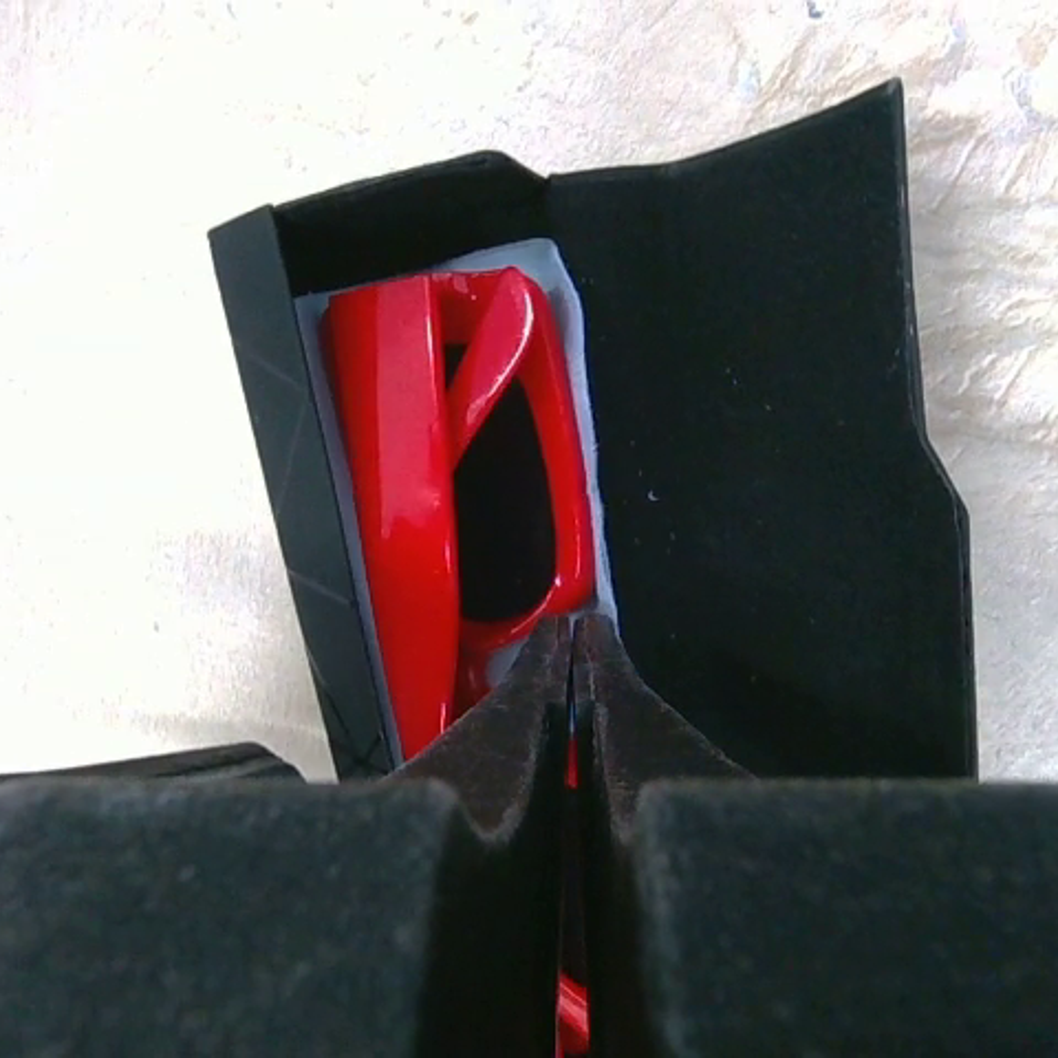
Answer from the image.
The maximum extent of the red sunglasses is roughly 0.061 m.
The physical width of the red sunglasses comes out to 0.038 m.
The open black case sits 0.136 m from the camera.
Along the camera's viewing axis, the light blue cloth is 0.141 m out.
